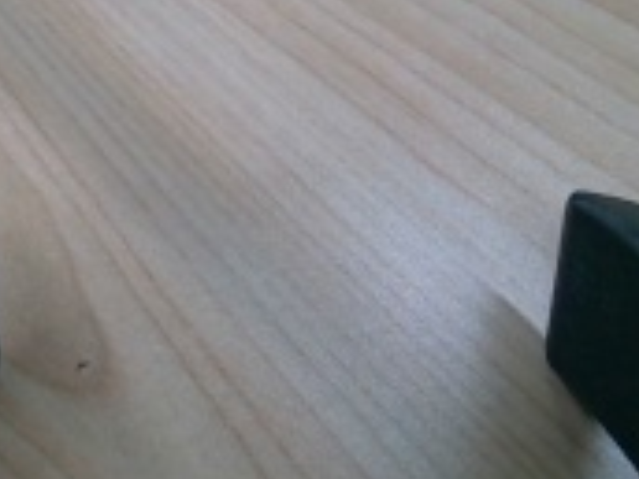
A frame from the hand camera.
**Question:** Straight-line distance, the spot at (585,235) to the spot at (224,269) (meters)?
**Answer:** Just about 0.046 m.

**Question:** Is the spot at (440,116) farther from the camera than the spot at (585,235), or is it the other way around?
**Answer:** The spot at (440,116).

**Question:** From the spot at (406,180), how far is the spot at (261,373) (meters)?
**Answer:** Close to 0.036 m.

